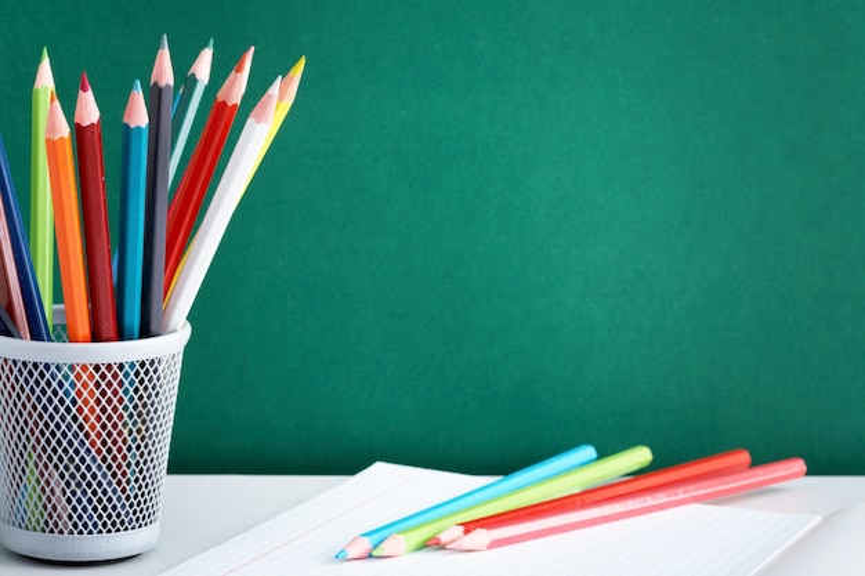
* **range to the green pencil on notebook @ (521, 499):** 67.1 cm
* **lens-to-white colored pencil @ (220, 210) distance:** 63.5 cm
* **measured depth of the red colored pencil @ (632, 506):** 67.6 cm
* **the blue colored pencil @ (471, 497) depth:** 66.7 cm
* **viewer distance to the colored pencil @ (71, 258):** 61.7 cm
